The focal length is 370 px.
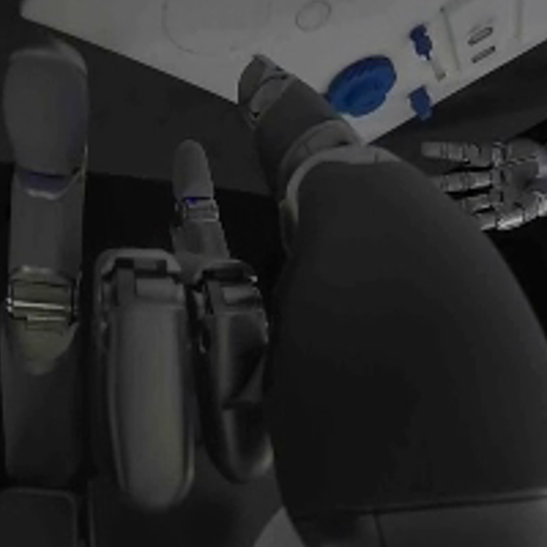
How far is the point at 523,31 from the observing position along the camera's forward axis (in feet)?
0.871

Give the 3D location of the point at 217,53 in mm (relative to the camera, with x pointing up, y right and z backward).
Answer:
(111, -36, -212)

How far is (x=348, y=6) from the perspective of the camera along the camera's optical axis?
20.4cm

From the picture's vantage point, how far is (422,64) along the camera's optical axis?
0.298 meters

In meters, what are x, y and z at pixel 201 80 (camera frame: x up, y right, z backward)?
(0.105, -0.050, -0.232)

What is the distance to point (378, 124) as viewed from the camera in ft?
1.303

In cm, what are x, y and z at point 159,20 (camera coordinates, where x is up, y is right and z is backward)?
(10.8, -6.2, -17.2)

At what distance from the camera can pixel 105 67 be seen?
0.191 m

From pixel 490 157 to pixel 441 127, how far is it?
0.334 ft

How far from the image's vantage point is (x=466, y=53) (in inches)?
11.02

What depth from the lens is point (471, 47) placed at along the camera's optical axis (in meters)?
0.273

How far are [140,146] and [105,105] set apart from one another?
65mm

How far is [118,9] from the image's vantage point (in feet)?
0.511

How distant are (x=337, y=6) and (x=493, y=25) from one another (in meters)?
0.157

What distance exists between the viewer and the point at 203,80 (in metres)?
0.233
